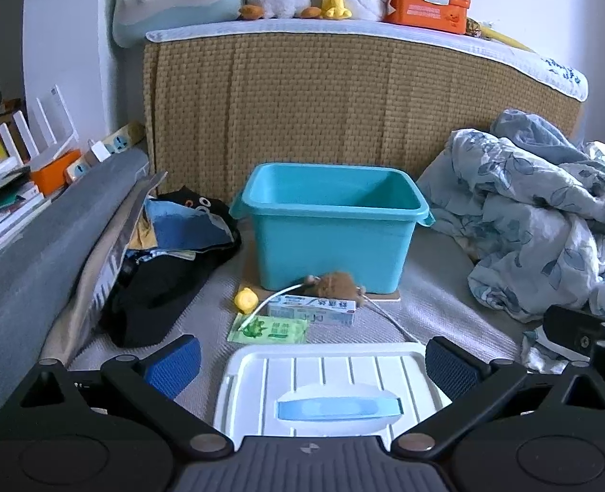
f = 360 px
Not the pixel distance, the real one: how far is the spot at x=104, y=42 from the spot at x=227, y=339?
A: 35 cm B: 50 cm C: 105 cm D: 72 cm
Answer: D
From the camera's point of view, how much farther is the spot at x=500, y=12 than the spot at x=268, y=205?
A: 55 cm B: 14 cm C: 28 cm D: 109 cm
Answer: C
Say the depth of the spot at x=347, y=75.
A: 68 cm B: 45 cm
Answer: A
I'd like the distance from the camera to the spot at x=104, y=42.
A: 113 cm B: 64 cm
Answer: B
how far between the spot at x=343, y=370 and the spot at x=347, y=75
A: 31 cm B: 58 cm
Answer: B
